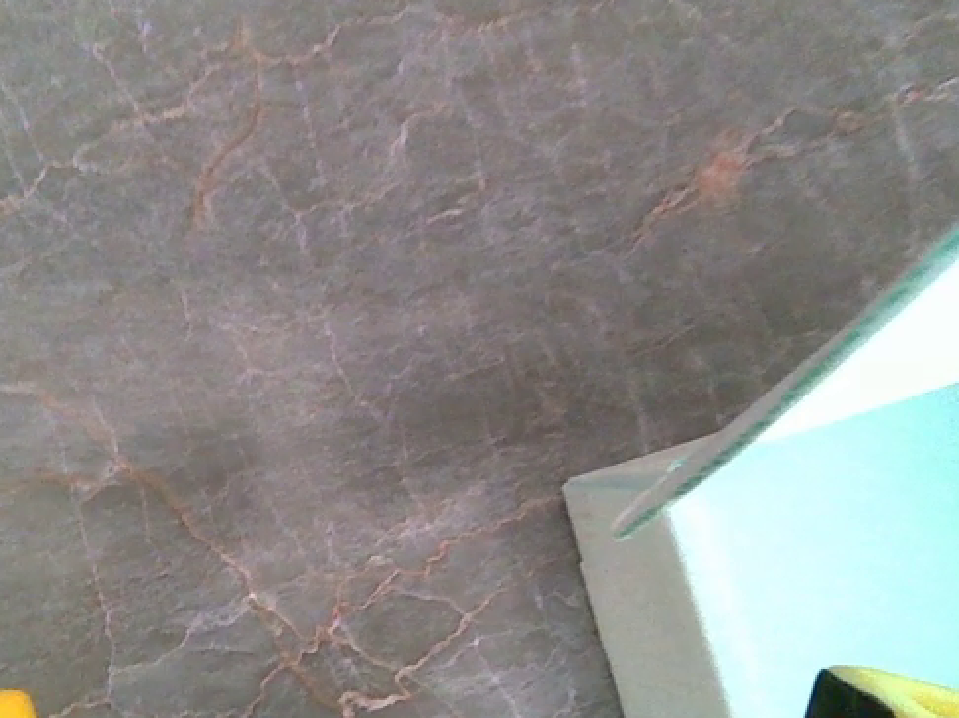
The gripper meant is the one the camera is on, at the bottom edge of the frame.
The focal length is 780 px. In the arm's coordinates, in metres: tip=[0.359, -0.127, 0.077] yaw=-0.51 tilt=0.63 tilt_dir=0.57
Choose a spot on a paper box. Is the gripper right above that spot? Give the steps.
Paper box: at (863, 519)
Where the gripper would land: (315, 626)
Gap right in the image ≈ 0.139 m
Gap up in the image ≈ 0.019 m
Image right, in the arm's axes = (cos(yaw), sin(yaw)) = (cos(-0.51), sin(-0.51)) = (0.873, -0.488)
Image up, in the arm's axes = (-sin(yaw), cos(yaw)) = (0.488, 0.873)
Move = gap right * image right + gap up * image up = 0.139 * (0.873, -0.488) + 0.019 * (0.488, 0.873) = (0.131, -0.051) m
Target = tip + move = (0.359, -0.127) + (0.131, -0.051) = (0.490, -0.178) m
Distance to move = sqrt(0.131^2 + (-0.051)^2) = 0.141 m
Lined up (within 0.02 m)? 0.141 >= 0.02, so no
